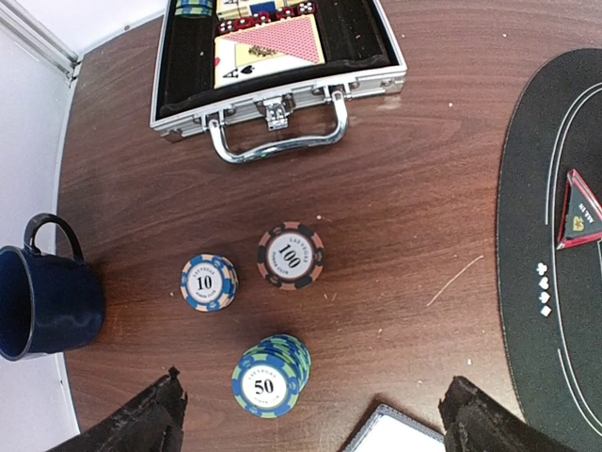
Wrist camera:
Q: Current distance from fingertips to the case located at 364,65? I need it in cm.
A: 21.3 cm
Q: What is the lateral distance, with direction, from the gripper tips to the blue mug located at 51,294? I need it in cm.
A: Left 19.0 cm
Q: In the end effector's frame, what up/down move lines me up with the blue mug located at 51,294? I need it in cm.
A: Down 2.5 cm
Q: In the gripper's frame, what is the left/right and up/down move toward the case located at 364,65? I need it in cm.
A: Right 3.7 cm / up 11.4 cm
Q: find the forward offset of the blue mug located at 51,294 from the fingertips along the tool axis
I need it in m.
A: 0.078 m
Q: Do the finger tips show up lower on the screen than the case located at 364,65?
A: Yes
